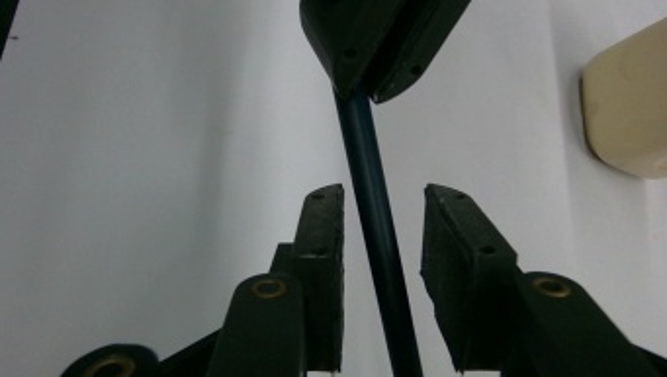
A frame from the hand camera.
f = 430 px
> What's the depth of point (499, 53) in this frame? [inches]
Roughly 10.2 inches.
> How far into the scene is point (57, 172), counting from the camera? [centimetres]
Roughly 13.7 centimetres.
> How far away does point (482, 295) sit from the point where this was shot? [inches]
Roughly 2.7 inches.
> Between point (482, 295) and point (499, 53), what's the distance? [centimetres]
Roughly 23.1 centimetres.
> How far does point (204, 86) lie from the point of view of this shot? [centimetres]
Roughly 16.7 centimetres.
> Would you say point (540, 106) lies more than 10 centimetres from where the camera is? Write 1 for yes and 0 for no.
1
